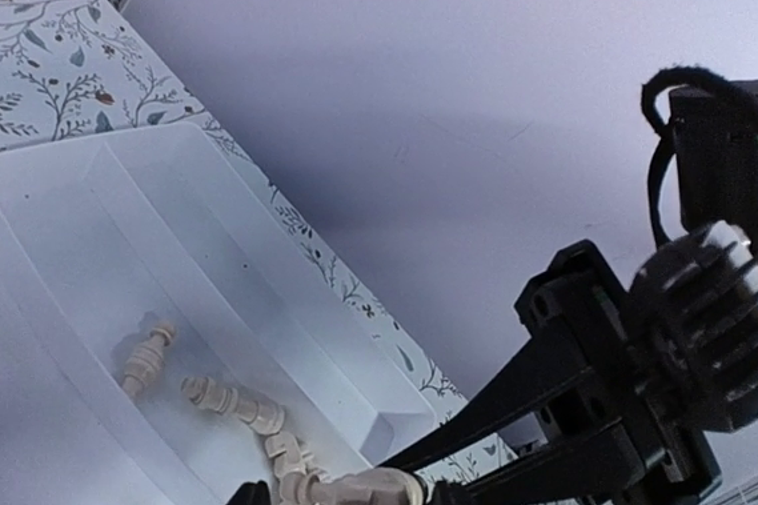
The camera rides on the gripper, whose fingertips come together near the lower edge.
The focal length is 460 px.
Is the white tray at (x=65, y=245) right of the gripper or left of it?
left
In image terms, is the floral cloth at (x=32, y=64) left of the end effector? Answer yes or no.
yes
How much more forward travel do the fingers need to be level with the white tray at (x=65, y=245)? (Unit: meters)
0.126 meters
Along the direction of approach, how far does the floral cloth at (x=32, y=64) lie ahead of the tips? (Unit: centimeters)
22.2 centimeters
